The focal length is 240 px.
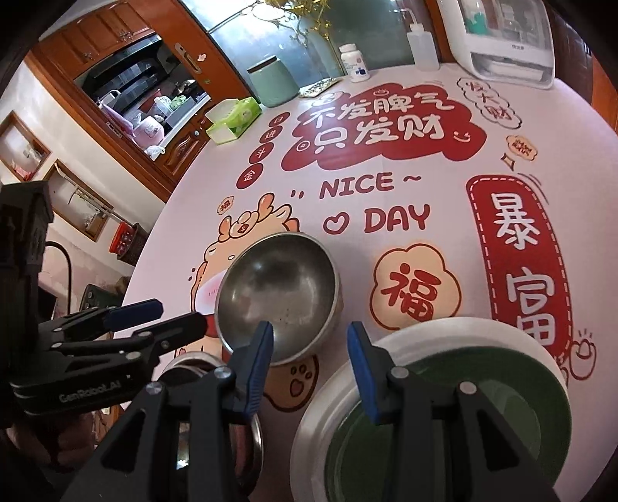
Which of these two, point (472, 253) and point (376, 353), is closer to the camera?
point (376, 353)

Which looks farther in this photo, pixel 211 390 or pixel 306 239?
pixel 306 239

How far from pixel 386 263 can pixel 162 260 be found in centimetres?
40.0

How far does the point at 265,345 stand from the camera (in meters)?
0.102

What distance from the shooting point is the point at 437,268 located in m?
0.186

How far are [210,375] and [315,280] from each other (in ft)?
0.424

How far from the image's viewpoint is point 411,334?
0.155 meters

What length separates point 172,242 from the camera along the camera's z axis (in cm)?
40.5

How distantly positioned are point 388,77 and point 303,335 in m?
0.577

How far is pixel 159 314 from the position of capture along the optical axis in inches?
7.00

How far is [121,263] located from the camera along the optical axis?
1204 mm

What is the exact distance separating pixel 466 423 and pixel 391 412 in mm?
25

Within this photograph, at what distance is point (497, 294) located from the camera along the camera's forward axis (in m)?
0.151

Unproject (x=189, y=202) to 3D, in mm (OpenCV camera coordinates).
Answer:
(-261, -137, 451)

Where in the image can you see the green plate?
(531, 402)

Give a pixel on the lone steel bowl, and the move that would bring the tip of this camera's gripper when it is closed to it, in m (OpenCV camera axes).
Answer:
(278, 297), offset (-0.028, -0.009, 0.072)

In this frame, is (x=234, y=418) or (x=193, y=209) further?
(x=193, y=209)

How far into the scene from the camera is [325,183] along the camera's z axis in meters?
0.293

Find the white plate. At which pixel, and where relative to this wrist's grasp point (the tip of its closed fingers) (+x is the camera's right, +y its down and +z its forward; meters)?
(348, 394), offset (0.027, 0.058, 0.024)

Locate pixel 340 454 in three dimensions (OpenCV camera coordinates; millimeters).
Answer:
(21, 130, 124)
